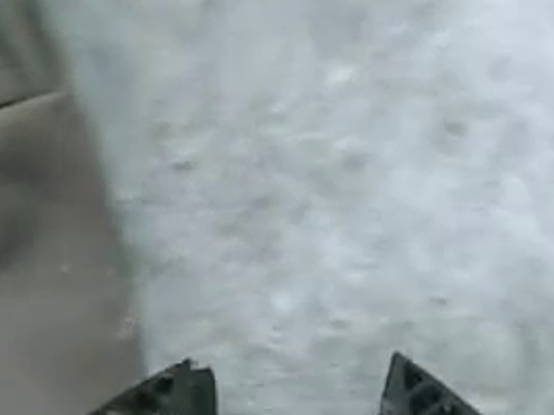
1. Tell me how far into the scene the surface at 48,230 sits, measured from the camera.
The surface at 48,230 is at a depth of 6.1 in.
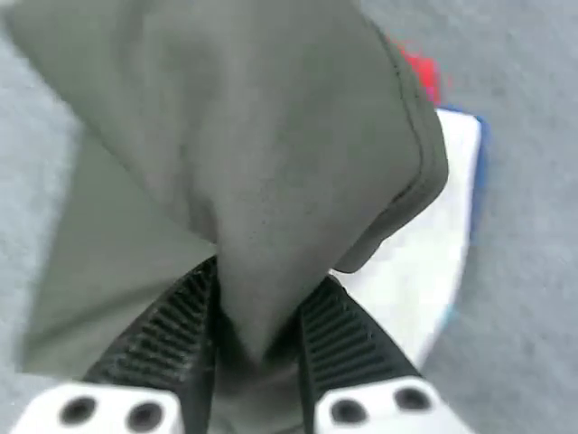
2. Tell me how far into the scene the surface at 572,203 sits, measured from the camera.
The surface at 572,203 is at a depth of 10.4 in.
